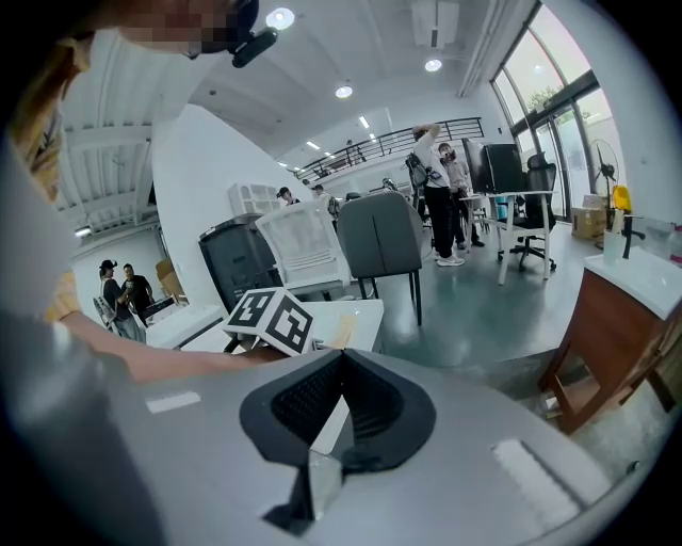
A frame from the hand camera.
Check the photo: how much farther is pixel x=382, y=283 than pixel x=376, y=236 (metres)?
=> 0.95
Tell me if pixel x=434, y=256 is farther away than pixel x=439, y=165. Yes or no?
=> yes
does pixel x=329, y=186 sit closer to the lens than pixel x=213, y=219 does
Yes or no?
=> no
Tell me how far into the scene pixel x=286, y=143 sits, measured from the camera. I need it in metres.
=> 4.83
Quick check: how far is pixel x=434, y=256 from pixel x=329, y=186 (metres)?
=> 4.73
